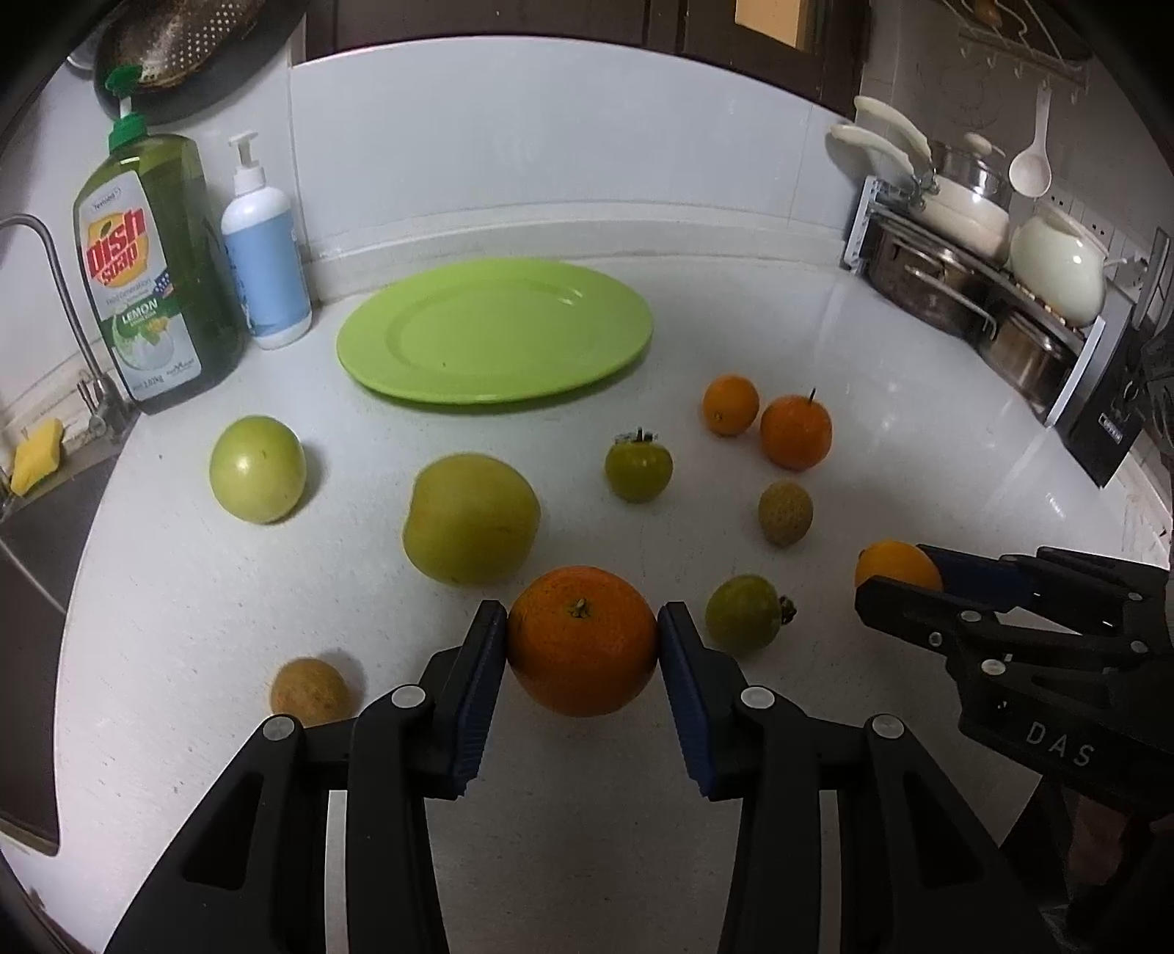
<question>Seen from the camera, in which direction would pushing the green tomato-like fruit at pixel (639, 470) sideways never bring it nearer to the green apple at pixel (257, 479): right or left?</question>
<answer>right</answer>
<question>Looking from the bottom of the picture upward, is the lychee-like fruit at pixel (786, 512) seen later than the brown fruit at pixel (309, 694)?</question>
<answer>yes</answer>
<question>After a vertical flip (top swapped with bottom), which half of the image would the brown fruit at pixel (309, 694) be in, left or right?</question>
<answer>left</answer>
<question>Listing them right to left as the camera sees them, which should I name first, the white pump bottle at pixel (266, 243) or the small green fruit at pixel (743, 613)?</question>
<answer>the small green fruit</answer>
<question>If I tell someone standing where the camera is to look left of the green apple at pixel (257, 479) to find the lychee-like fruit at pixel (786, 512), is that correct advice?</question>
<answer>no</answer>
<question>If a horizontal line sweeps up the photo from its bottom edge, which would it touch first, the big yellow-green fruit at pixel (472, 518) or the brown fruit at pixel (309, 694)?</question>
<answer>the brown fruit</answer>
